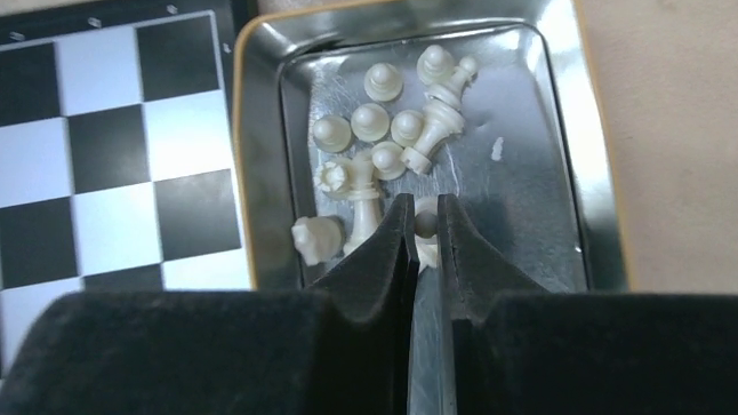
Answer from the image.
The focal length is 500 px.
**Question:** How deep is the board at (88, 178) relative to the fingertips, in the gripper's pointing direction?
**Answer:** approximately 0.030 m

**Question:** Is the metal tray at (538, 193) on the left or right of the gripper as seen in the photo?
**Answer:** right

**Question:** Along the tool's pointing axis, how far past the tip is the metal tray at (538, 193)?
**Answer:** approximately 0.032 m

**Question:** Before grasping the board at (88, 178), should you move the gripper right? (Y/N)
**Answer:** N

